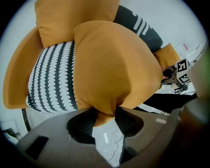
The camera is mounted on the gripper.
Point (97, 120) — depth?
(A) 380mm
(B) 180mm
(C) 802mm
(D) 85mm
Answer: (D)
